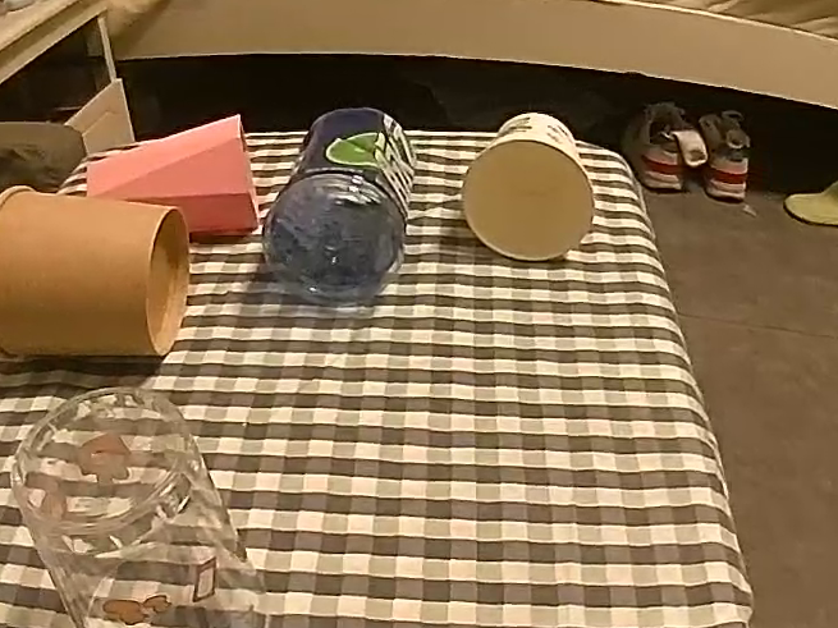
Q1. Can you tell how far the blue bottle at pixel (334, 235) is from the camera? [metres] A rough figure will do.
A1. 0.38 m

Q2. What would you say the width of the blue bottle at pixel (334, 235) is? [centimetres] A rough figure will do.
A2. 6 cm

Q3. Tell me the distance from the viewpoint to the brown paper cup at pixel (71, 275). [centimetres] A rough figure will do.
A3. 33 cm

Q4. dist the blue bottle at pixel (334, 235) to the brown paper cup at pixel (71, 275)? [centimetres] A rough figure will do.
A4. 13 cm

